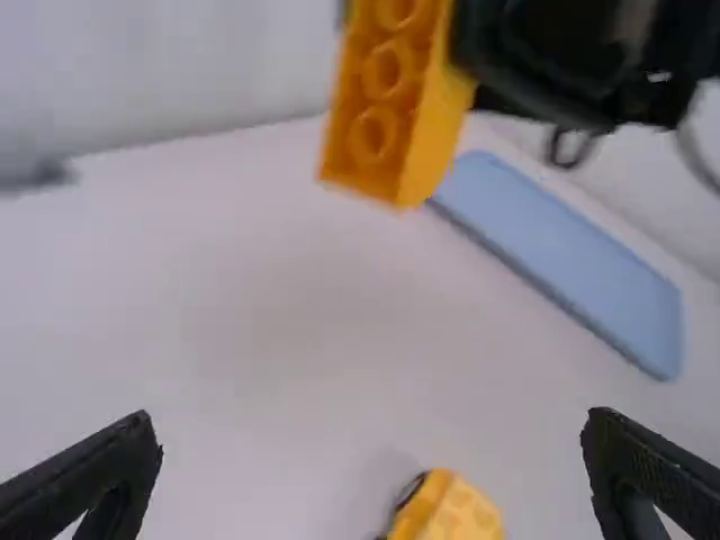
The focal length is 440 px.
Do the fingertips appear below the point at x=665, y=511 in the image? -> No.
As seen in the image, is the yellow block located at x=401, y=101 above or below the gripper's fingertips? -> Above.
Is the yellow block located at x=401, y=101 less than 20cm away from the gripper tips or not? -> Yes.
